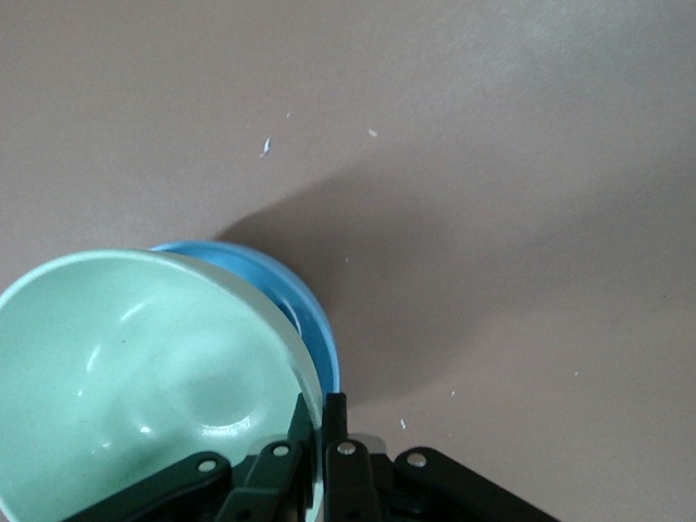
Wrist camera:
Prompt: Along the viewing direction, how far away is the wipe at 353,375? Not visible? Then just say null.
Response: null

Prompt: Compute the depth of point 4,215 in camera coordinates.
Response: 24.8 cm

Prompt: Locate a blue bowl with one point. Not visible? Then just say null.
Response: 293,305

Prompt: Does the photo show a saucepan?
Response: No

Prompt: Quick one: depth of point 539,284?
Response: 22.5 cm

